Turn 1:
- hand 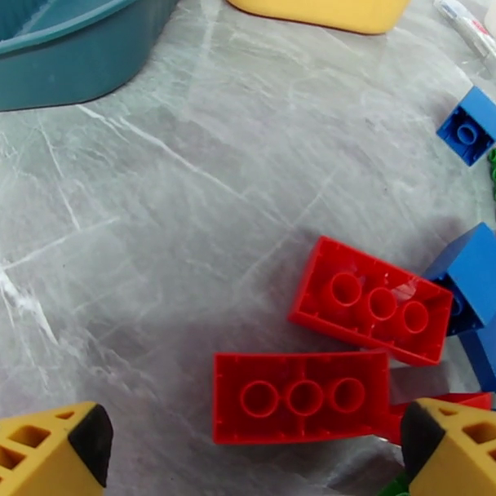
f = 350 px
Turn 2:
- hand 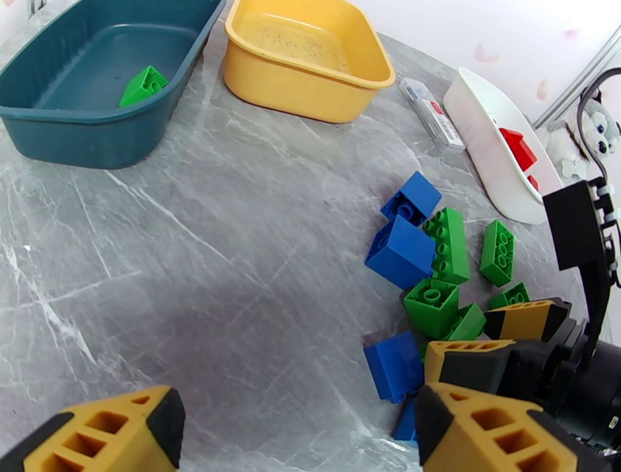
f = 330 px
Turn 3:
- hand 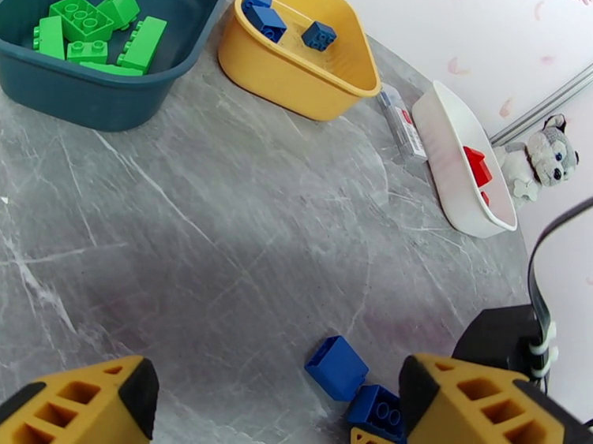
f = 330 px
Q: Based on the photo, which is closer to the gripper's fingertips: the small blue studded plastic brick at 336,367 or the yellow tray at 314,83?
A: The small blue studded plastic brick
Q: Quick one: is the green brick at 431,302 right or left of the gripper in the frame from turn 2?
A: Right
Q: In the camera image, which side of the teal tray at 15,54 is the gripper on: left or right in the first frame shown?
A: Right
